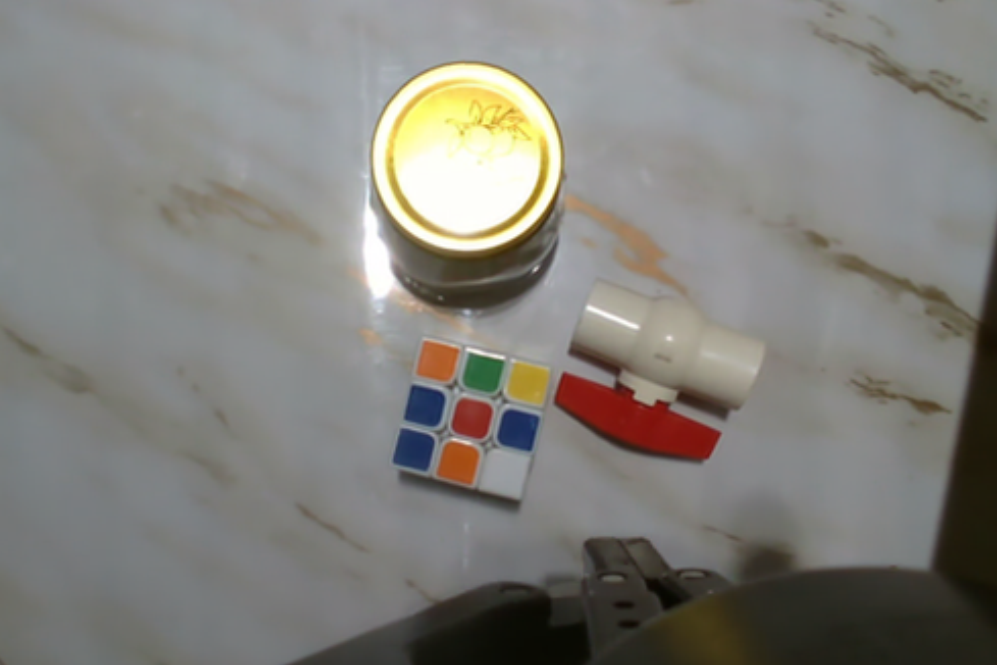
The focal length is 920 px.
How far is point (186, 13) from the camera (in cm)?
43.0
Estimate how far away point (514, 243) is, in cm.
34.1
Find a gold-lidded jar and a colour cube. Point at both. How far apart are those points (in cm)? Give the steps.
Gold-lidded jar: pixel (469, 160), depth: about 33.7 cm
Colour cube: pixel (478, 394), depth: about 36.4 cm
Gap in the image plane: about 8.7 cm
Depth gap = 36.4 - 33.7 = 2.7 cm
Straight-line distance = sqrt(gap in the image plane^2 + depth gap^2) = sqrt(8.7^2 + 2.7^2) = 9.1 cm
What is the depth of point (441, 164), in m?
0.34
